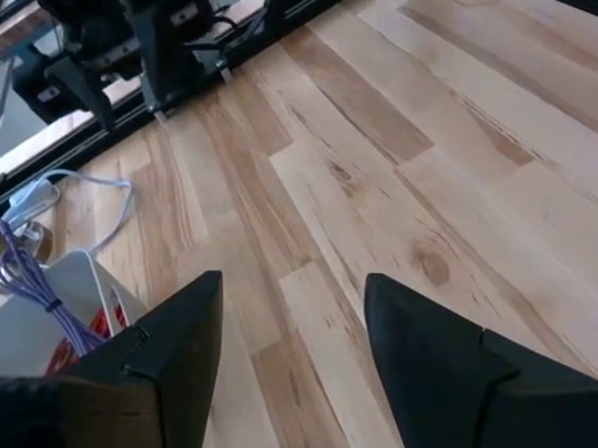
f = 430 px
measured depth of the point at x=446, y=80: 43.1 centimetres
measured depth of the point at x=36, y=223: 54.0 centimetres
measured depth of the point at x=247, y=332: 34.9 centimetres
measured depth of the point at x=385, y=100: 44.8 centimetres
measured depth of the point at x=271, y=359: 32.8 centimetres
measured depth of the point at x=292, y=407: 30.2 centimetres
